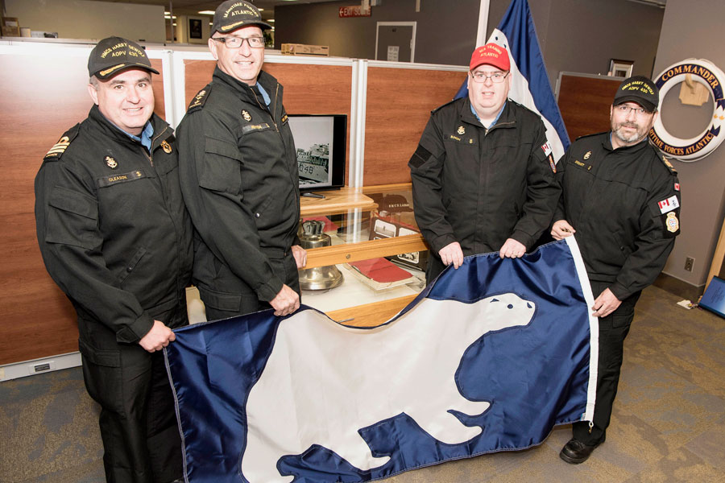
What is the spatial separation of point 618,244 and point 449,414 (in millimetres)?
979

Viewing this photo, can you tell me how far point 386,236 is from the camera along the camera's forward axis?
2.79 m

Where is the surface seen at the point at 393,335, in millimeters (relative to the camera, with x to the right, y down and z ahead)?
(126, 381, 2172)

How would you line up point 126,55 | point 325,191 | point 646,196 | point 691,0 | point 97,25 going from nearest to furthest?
point 126,55 → point 646,196 → point 325,191 → point 691,0 → point 97,25

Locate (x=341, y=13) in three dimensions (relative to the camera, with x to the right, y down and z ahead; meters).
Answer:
(-0.40, -4.47, 10.48)

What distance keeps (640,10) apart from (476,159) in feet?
23.6

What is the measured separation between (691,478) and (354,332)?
161cm

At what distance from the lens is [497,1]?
23.4 ft

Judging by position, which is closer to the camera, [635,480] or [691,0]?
[635,480]

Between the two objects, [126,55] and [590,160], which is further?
[590,160]

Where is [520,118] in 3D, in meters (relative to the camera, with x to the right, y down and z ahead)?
(0.67, -0.52, 2.27)

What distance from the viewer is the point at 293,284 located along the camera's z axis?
2119mm

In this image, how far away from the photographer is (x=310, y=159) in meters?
2.98

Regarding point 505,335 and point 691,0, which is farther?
point 691,0

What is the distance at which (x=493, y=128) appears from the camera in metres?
2.22

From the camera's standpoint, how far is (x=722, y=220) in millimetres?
3994

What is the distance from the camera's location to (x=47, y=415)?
8.25ft

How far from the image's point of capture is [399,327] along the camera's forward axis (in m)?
2.17

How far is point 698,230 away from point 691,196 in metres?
0.26

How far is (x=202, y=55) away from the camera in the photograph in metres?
2.67

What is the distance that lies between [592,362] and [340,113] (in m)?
1.89

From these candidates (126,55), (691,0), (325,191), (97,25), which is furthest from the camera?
(97,25)

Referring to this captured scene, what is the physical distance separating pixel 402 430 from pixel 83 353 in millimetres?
1236
